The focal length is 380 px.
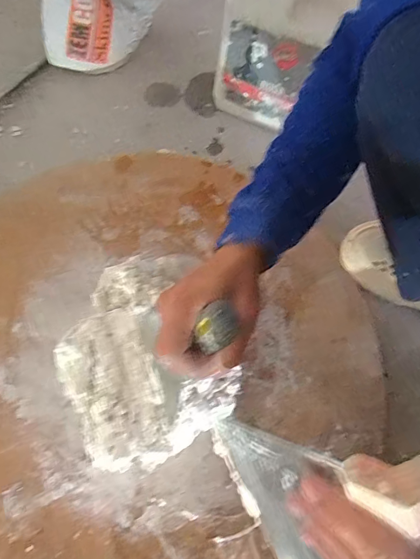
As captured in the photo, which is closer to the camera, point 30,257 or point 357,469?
point 357,469

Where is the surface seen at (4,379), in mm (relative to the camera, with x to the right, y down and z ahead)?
(-240, 114, 433)

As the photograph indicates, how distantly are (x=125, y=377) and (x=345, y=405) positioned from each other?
259 mm

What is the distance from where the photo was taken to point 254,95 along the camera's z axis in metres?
0.594

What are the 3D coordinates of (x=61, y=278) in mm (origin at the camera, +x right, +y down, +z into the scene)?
(-199, -3, 491)

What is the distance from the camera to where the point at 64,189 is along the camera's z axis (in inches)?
21.53

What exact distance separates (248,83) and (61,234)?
0.368 meters

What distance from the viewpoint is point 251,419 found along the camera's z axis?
44.6 cm

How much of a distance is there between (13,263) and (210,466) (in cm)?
35.1

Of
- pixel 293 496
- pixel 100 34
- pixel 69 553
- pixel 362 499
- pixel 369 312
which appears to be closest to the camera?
pixel 362 499

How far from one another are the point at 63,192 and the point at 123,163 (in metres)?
0.101

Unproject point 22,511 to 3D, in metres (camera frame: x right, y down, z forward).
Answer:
(-0.192, 0.234, 0.387)

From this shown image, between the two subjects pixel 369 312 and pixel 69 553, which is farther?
pixel 369 312

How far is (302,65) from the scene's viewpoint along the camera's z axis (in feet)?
1.738

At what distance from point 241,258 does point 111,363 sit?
8.10 inches

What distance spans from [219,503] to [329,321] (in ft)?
0.811

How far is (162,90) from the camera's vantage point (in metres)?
0.675

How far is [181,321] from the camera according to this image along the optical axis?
0.896 ft

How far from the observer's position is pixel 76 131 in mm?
615

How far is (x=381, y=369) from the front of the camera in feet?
1.609

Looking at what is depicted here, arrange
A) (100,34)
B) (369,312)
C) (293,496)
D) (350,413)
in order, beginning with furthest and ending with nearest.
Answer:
(100,34) → (369,312) → (350,413) → (293,496)

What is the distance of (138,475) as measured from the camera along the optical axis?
40.9 cm

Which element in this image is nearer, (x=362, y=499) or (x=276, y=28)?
(x=362, y=499)
